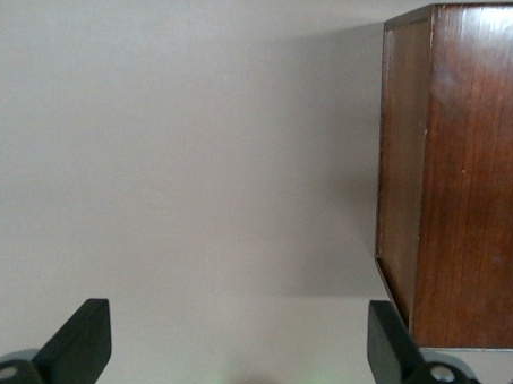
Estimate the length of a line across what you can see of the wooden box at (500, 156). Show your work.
Physical size ≈ 33.7 cm
Edge pixels: (500, 5), (500, 347)
Size in pixels = 347 − 5 = 342 px
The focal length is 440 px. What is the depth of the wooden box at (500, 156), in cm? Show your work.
Depth = focal length × physical size / size in pixels = 440 × 33.7 / 342 = 43.4 cm
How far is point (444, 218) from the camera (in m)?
0.423
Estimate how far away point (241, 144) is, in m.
0.635
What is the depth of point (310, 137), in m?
0.627
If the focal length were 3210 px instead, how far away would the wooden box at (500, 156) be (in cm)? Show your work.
Depth = focal length × physical size / size in pixels = 3210 × 33.7 / 342 = 316.3 cm
